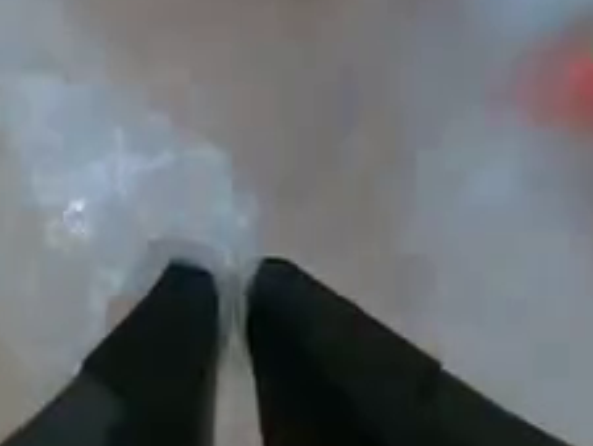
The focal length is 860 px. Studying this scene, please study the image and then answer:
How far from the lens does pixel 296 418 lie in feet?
0.27

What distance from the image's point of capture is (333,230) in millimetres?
250

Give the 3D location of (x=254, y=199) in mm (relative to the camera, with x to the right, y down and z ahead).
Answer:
(-12, -7, 237)

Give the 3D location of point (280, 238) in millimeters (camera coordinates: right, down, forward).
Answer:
(-5, 4, 240)

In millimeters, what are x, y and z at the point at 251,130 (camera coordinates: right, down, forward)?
(-13, -26, 239)

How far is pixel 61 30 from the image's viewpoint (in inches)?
8.35

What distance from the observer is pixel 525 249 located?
28.9 cm

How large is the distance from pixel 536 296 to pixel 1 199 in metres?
0.17

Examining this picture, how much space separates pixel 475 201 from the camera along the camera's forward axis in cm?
28.0

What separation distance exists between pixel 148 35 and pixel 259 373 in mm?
152

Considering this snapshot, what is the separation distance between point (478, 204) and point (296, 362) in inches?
8.21

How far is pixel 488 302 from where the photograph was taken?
0.28 metres

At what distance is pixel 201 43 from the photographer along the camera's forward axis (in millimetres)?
235

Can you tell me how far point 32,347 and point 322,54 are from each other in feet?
0.40

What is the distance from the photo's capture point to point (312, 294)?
9.6 cm

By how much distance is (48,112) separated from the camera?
0.679 feet
